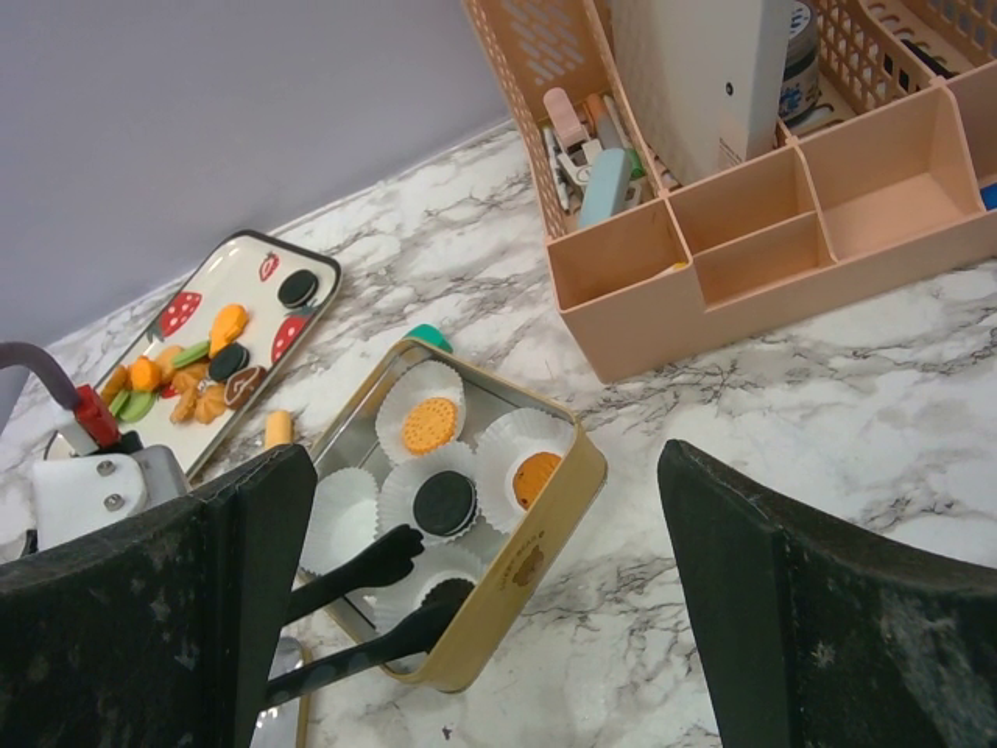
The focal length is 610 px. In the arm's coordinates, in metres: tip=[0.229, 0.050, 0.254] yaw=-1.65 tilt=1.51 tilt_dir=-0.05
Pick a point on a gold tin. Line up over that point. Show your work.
Gold tin: at (530, 580)
Going straight down, the gripper lands at: (683, 655)
Error right in the picture ≈ -0.082 m
Error up in the picture ≈ 0.049 m
Picture right, in the arm's axes = (cos(yaw), sin(yaw)) = (cos(-1.65), sin(-1.65)) = (-0.079, -0.997)
Picture up, in the arm's axes = (-sin(yaw), cos(yaw)) = (0.997, -0.079)
Move = error right * picture right + error up * picture up = -0.082 * (-0.079, -0.997) + 0.049 * (0.997, -0.079) = (0.055, 0.078) m
New position = tip + move = (0.229, 0.050) + (0.055, 0.078) = (0.284, 0.128) m
Length of the move = sqrt(0.055^2 + 0.078^2) = 0.095 m
Already lined up (within 0.02 m)? 0.095 >= 0.02, so no
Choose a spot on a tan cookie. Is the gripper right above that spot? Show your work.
Tan cookie: at (429, 424)
Going straight down, the gripper lands at: (683, 655)
Error right in the picture ≈ -0.155 m
Error up in the picture ≈ 0.174 m
Picture right, in the arm's axes = (cos(yaw), sin(yaw)) = (cos(-1.65), sin(-1.65)) = (-0.079, -0.997)
Picture up, in the arm's axes = (-sin(yaw), cos(yaw)) = (0.997, -0.079)
Move = error right * picture right + error up * picture up = -0.155 * (-0.079, -0.997) + 0.174 * (0.997, -0.079) = (0.186, 0.141) m
New position = tip + move = (0.229, 0.050) + (0.186, 0.141) = (0.415, 0.191) m
Length of the move = sqrt(0.186^2 + 0.141^2) = 0.233 m
Lined up (within 0.02 m)? 0.233 >= 0.02, so no
